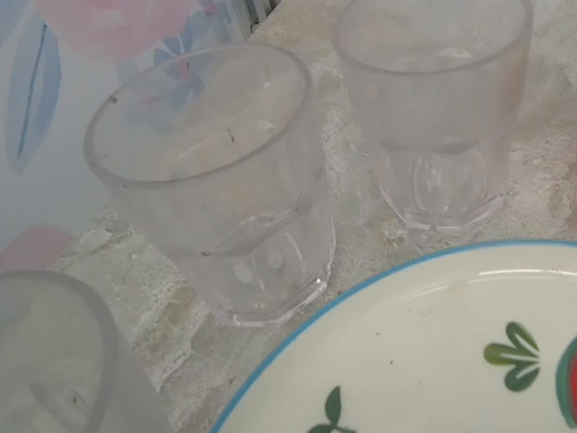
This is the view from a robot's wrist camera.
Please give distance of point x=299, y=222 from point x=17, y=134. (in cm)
Close to 21.9 cm.
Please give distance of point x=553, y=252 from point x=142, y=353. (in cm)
Close to 17.9 cm.
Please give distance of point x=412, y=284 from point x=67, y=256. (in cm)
Close to 20.4 cm.
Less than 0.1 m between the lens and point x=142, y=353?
No
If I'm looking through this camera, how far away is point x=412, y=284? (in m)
About 0.183 m from the camera.
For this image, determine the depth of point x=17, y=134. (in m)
Looks like 0.359 m.
